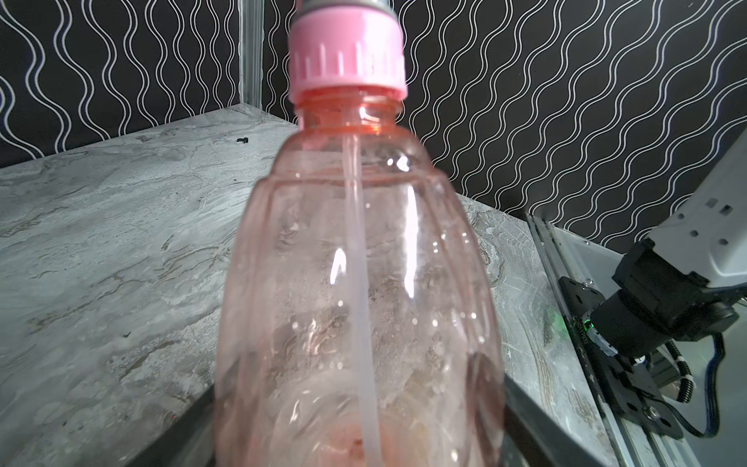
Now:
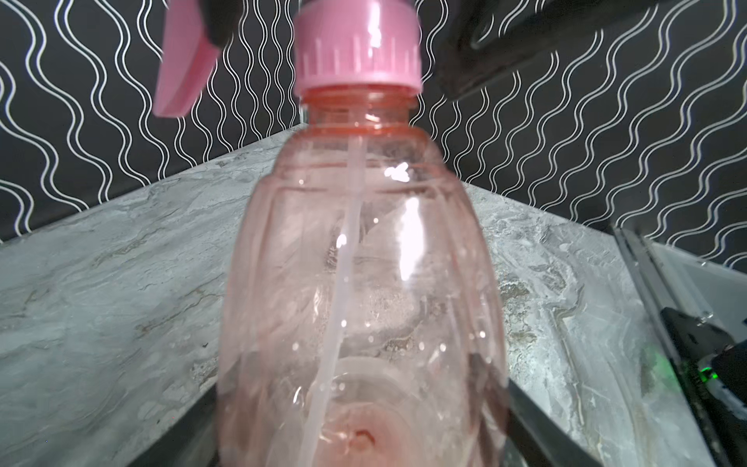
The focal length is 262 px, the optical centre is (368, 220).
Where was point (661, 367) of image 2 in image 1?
[558, 322]
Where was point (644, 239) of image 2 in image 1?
[548, 224]
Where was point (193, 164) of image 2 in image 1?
[104, 136]
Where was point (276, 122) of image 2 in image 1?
[212, 98]
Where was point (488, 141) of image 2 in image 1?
[428, 135]
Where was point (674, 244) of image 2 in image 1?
[568, 228]
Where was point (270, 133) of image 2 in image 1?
[204, 110]
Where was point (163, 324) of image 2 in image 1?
[68, 315]
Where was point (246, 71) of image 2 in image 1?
[175, 36]
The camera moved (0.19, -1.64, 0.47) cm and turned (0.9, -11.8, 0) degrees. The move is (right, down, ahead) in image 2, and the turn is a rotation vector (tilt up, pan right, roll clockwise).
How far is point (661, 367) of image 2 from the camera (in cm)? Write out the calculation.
In image 1: (558, 322)
Lens distortion: small, but non-square pixels can throw off triangulation
Depth by eye ≈ 29.3 cm
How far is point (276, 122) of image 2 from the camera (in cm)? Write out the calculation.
In image 1: (212, 98)
Lens distortion: small
Corrected for the turn = (212, 98) rotated by (-0.9, 11.8, 0) degrees = (279, 114)
Shift in y = 114 - 122 = -8 px, too small to triangulate
Depth by eye ≈ 61.8 cm
